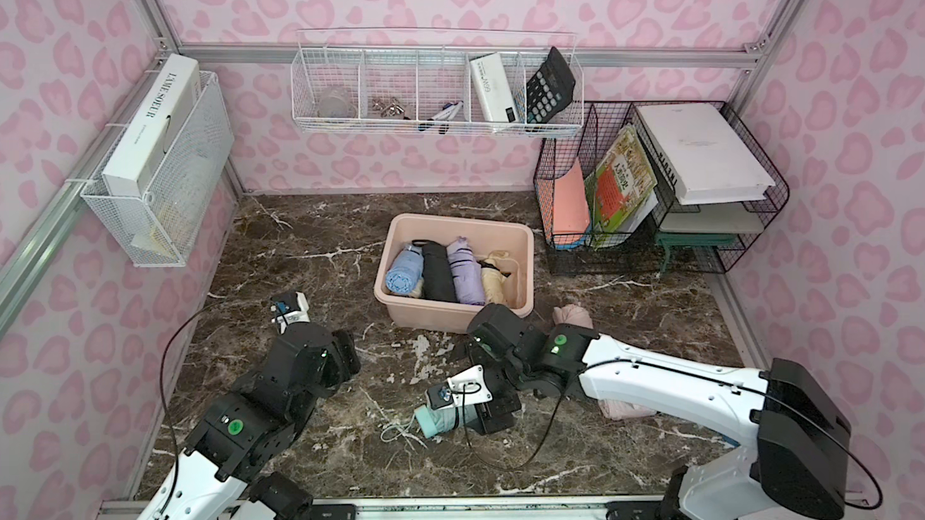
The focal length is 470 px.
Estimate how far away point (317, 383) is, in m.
0.563
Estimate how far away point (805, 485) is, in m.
0.422
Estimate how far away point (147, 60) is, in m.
0.904
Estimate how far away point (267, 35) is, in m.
0.956
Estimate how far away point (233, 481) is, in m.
0.470
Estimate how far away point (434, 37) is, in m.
0.970
